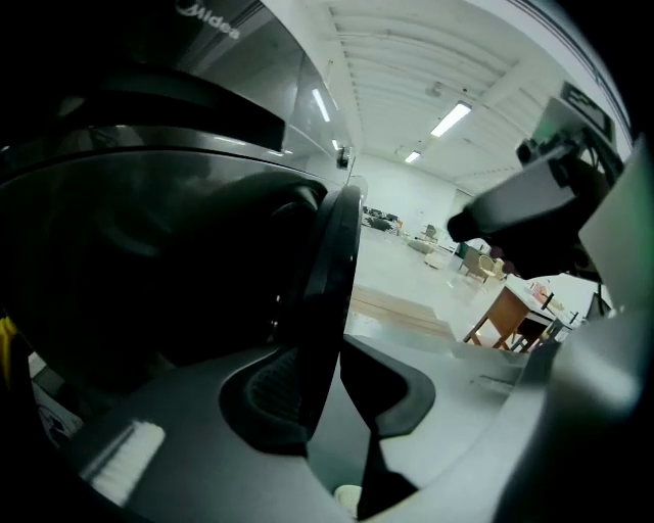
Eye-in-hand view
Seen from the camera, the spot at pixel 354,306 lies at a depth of 1.154m.
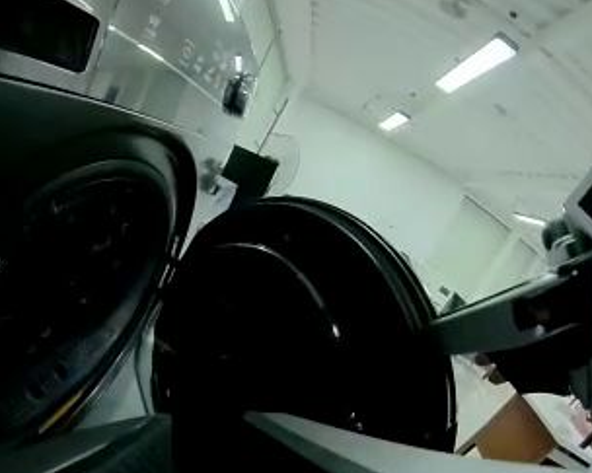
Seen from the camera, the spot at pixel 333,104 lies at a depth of 5.119m.
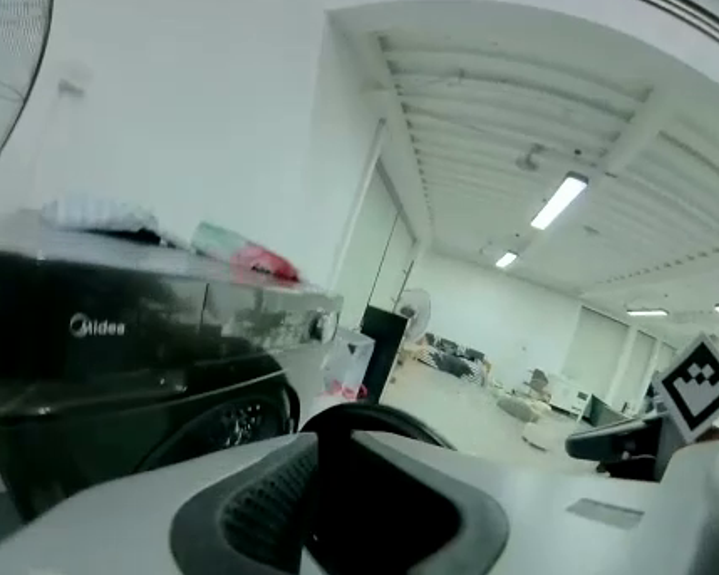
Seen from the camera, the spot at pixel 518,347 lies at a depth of 4.408m.
